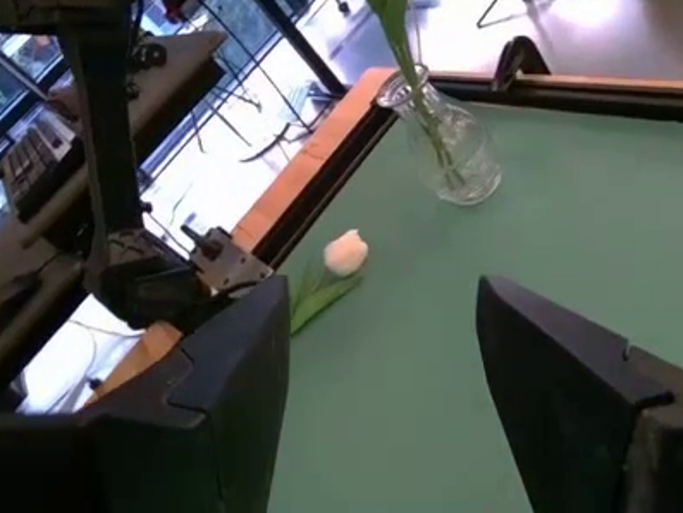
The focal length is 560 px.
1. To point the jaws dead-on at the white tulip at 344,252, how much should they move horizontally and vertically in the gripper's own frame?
10 mm left; 178 mm down.
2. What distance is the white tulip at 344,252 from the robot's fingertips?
434 mm.
